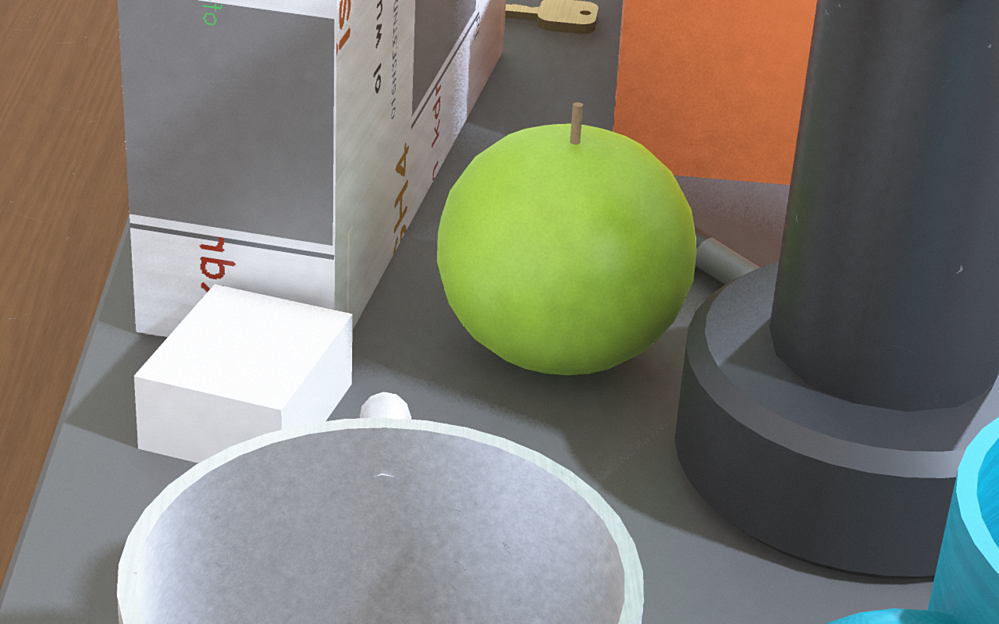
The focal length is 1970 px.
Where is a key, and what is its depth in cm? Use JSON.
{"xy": [559, 15], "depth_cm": 68.5}
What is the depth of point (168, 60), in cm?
46.3
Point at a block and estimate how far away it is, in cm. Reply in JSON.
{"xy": [241, 374], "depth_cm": 45.6}
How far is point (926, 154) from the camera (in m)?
0.400
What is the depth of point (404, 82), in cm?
52.6
